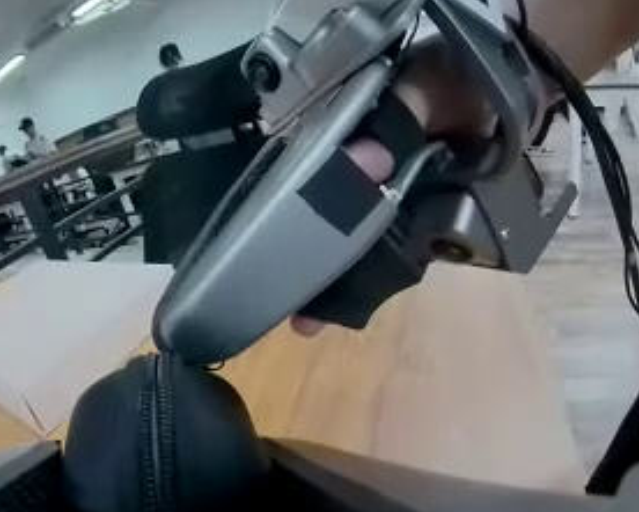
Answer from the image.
Tell me the distance from the viewpoint to the point at (x=366, y=272). Answer in a sentence.
Answer:
The camera is separated from the point at (x=366, y=272) by 165 millimetres.
Any idea how far the point at (x=93, y=239) is from the point at (x=77, y=195)? Answer in a sentence.
Answer:
The 3D distance between the point at (x=93, y=239) and the point at (x=77, y=195) comes to 458 millimetres.
Work out whether the point at (x=31, y=75) or the point at (x=93, y=239) is the more distant one. Answer in a sentence.
Answer:
Between the point at (x=31, y=75) and the point at (x=93, y=239), the greater distance from the camera belongs to the point at (x=31, y=75).
